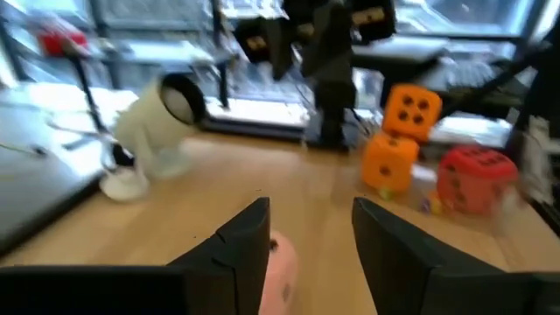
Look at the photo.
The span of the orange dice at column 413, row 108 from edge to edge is 88 mm.
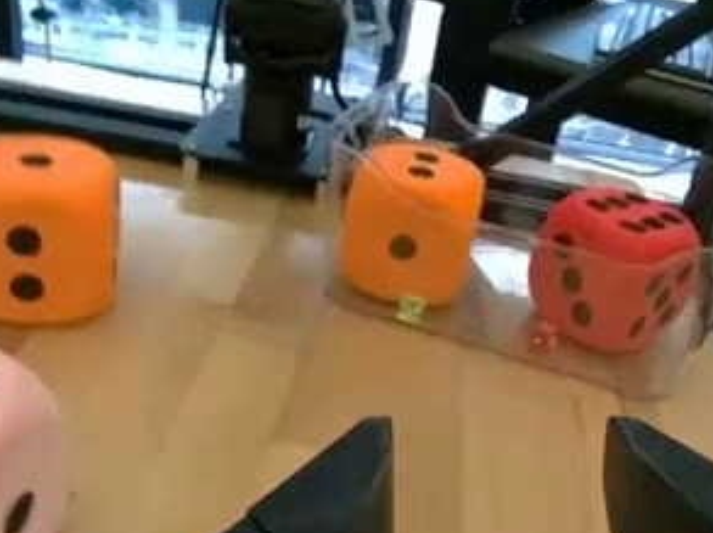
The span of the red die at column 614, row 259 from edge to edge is 96 mm.
